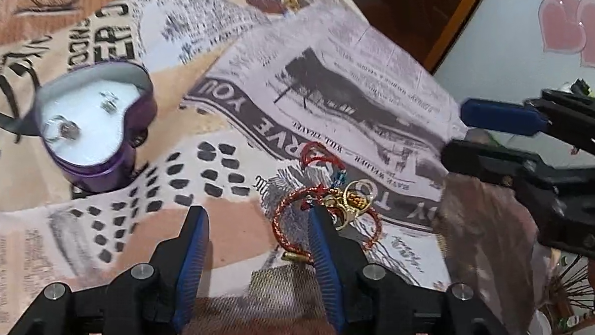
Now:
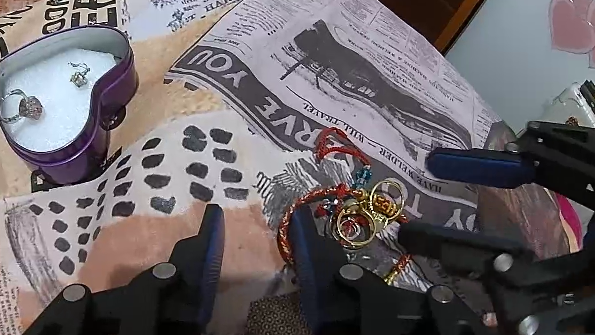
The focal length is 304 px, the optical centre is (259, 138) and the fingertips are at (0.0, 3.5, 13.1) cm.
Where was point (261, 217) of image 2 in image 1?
[259, 209]
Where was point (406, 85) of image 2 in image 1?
[385, 101]
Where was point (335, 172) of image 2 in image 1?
[316, 176]
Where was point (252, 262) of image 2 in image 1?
[253, 243]
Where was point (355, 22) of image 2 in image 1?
[341, 46]
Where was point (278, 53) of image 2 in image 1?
[271, 81]
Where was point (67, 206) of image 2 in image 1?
[103, 209]
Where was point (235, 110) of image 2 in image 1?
[237, 129]
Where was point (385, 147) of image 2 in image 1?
[360, 155]
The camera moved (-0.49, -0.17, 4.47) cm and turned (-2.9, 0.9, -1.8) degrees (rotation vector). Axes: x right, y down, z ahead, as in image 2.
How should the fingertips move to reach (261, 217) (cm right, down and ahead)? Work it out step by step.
Match in image 1: (259, 209)
Lens distortion: small
Without the rotation = (259, 209) rotated by (2.9, -0.9, 1.8) degrees = (252, 193)
Disparity in y = 193 − 217 = -24 px
Pixels from centre = 193 − 138 = 55 px
Depth = (focal length × move down − pixels from centre × move ahead) / disparity = (304 × (-0.17) − 55 × 4.47) / (-24) = (-51.68 − 245.85) / (-24) = -297.53 / (-24) = 12.4 cm
Right of the camera = (x − centre x) × depth / focal length = (261 − 259) × 12.4 / 304 = 0.1 cm
Down from the camera = (y − centre y) × depth / focal length = (217 − 138) × 12.4 / 304 = 3.2 cm
From the fingertips = (right, down, depth) − fingertips = (0.1, 3.2, 12.4) − (0.0, 3.5, 13.1) = (0.1, -0.3, -0.7) cm
Between the fingers? yes
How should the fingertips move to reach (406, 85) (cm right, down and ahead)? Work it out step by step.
Match in image 1: (385, 101)
Lens distortion: too large to triangulate
Depth by eye ≈ 24.7 cm
Right of the camera ≈ 13.2 cm
Down from the camera ≈ -4.7 cm
From the fingertips = (right, down, depth) − fingertips = (13.2, -4.7, 24.7) − (0.0, 3.5, 13.1) = (13.2, -8.2, 11.6) cm
Between the fingers? no
